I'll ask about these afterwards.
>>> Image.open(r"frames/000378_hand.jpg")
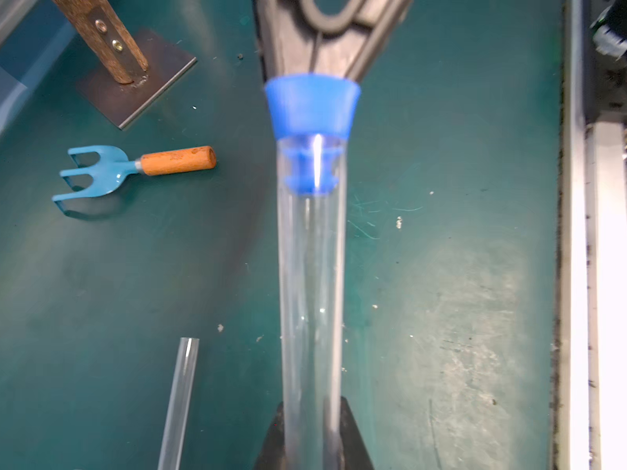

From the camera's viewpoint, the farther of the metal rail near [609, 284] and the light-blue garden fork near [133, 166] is the light-blue garden fork.
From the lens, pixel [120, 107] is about 349 mm away.
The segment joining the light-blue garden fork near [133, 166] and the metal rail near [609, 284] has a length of 444 mm.
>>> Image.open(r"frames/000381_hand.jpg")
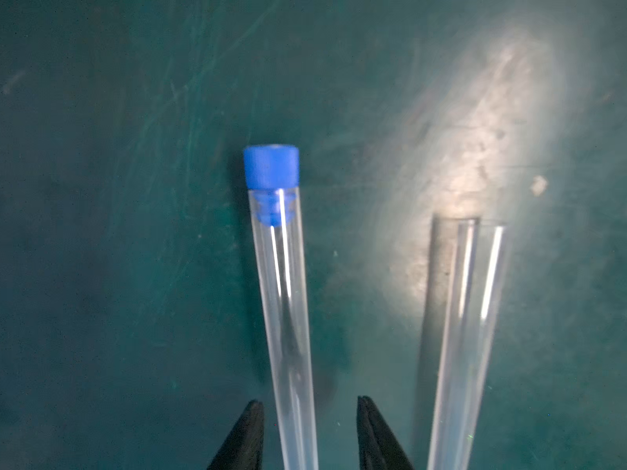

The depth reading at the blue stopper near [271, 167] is 73 mm.
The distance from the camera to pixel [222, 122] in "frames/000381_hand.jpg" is 78 mm.
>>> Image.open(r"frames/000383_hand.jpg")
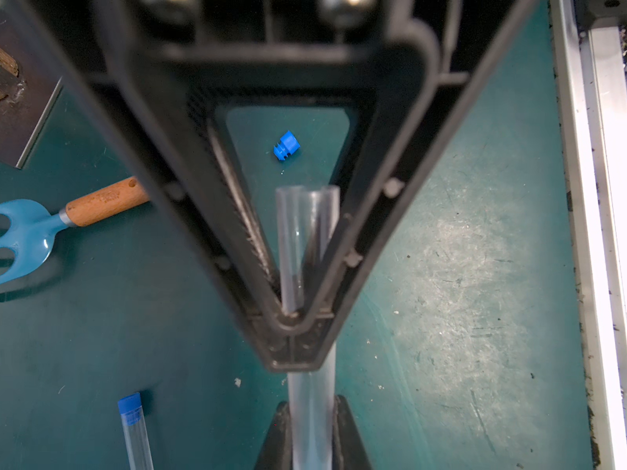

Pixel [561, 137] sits 218 mm from the camera.
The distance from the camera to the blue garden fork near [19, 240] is 219 mm.
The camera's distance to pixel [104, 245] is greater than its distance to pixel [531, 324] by 43 mm.
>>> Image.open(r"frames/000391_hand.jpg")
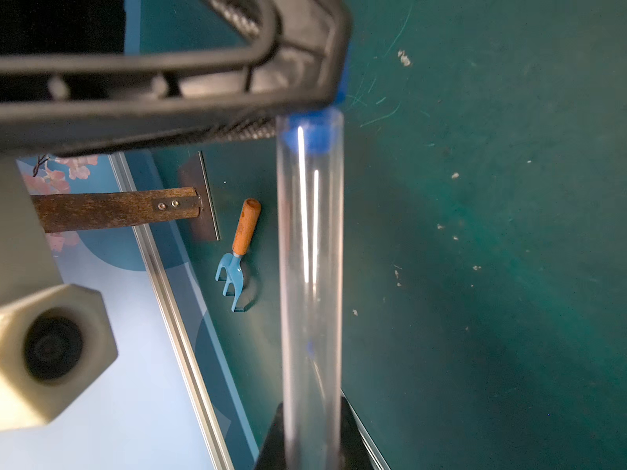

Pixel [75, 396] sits 64 mm from the camera.
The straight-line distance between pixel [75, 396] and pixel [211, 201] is 394 mm.
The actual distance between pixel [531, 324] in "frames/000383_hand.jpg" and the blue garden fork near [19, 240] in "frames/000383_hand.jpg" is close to 417 mm.
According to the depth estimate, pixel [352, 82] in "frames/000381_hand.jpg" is 78 mm from the camera.
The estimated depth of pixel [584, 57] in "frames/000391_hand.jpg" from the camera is 122 mm.
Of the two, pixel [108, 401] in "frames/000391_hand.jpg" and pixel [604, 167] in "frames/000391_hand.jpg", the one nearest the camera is pixel [604, 167] in "frames/000391_hand.jpg".
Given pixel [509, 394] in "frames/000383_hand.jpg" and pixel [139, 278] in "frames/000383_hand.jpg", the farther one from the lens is pixel [139, 278] in "frames/000383_hand.jpg".
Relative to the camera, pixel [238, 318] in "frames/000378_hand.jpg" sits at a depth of 231 mm.
